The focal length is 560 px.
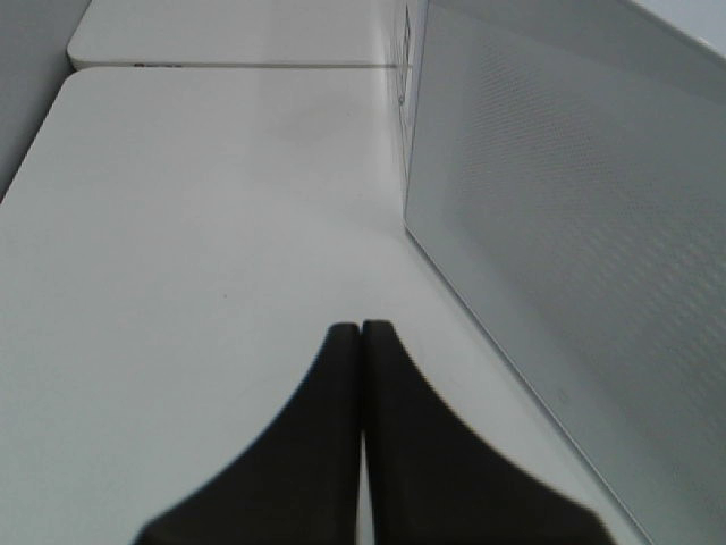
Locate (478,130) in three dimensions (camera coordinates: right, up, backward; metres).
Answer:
(0.066, 0.067, -0.318)

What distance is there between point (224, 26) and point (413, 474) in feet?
2.201

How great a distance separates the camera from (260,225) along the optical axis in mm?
462

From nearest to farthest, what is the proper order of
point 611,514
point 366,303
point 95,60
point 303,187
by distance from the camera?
1. point 611,514
2. point 366,303
3. point 303,187
4. point 95,60

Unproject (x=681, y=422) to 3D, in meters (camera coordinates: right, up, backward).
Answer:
(0.146, -0.080, -0.258)

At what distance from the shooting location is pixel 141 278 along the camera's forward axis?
0.427m

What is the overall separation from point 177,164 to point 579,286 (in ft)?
1.204

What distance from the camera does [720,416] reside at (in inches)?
9.32

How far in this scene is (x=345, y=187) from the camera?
490mm

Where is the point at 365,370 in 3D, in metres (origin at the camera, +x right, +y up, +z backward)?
(0.001, -0.022, -0.098)

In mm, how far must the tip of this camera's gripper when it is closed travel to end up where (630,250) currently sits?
177

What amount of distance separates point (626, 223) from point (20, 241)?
0.437m

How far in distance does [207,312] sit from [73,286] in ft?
0.347

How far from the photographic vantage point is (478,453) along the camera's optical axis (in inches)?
2.83

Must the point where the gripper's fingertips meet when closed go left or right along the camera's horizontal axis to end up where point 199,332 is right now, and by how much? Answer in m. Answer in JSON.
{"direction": "left", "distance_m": 0.115}

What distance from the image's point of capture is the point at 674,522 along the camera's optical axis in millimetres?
285

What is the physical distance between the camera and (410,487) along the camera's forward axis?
6.3 centimetres

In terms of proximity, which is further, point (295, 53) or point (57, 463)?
point (295, 53)

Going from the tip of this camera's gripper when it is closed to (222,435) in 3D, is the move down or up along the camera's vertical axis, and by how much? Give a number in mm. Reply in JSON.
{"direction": "down", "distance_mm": 85}

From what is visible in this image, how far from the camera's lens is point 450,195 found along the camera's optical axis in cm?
37.0

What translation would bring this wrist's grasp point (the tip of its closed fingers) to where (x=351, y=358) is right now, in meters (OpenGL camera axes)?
(-0.002, 0.012, 0.020)

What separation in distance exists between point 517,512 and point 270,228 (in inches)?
16.34

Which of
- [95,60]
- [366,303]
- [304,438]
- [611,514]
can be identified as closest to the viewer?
[304,438]

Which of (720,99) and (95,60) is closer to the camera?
(720,99)

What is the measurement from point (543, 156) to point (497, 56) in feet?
0.178

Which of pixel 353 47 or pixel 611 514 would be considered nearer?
pixel 611 514

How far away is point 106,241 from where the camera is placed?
0.451 metres
